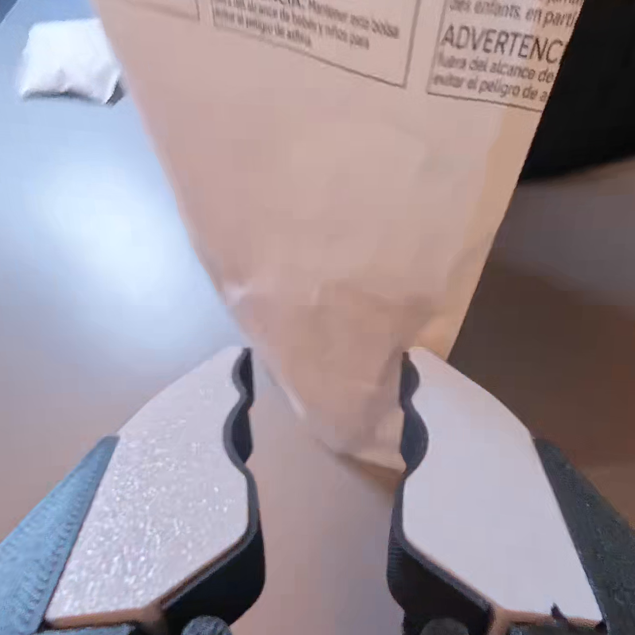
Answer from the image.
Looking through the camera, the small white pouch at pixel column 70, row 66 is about 0.395 metres away.
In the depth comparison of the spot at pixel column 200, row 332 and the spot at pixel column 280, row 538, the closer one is the spot at pixel column 280, row 538.
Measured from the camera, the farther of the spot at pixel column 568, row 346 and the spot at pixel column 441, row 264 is the spot at pixel column 568, row 346.
